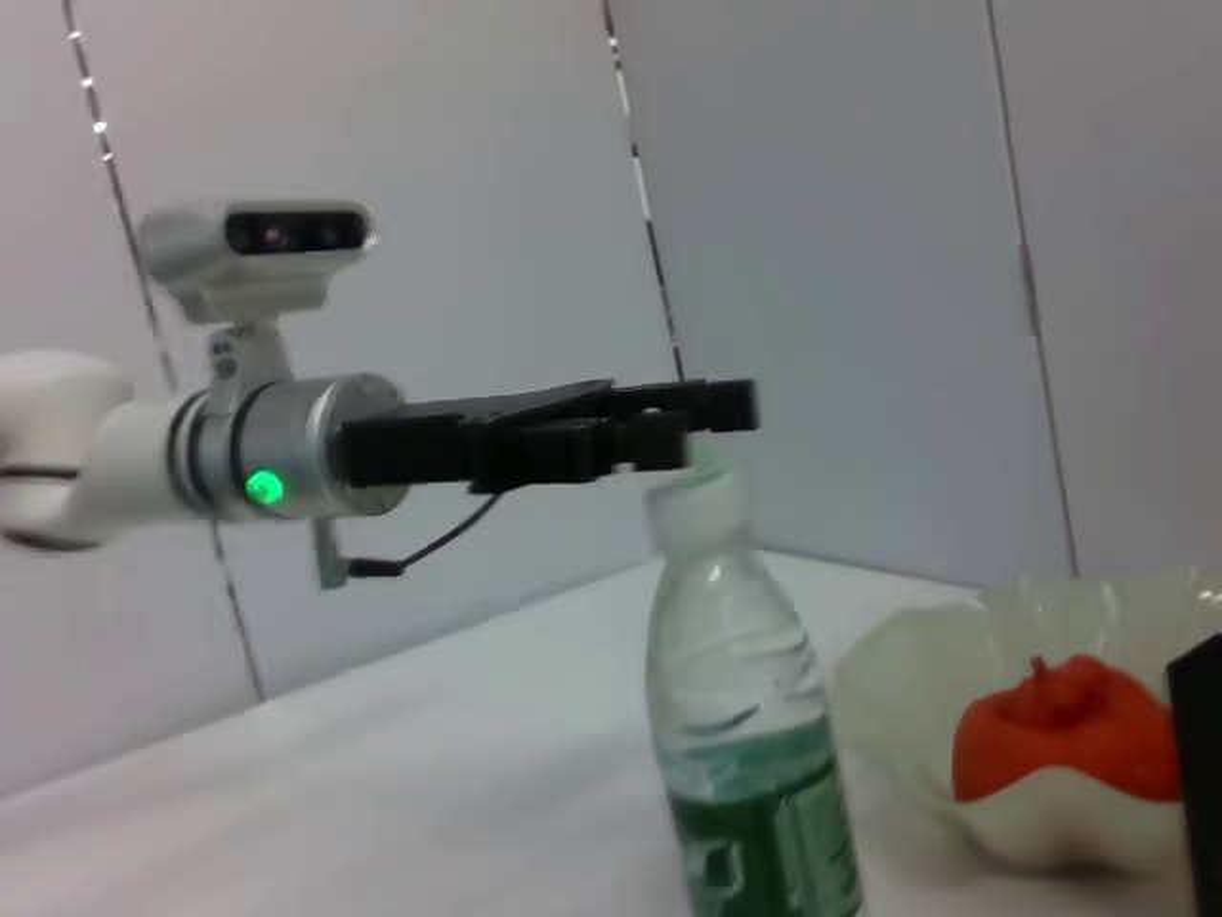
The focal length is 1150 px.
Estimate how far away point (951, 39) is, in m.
0.649
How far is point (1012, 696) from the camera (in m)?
0.455
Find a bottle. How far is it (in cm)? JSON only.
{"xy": [739, 725], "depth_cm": 36.5}
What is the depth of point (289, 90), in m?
0.836
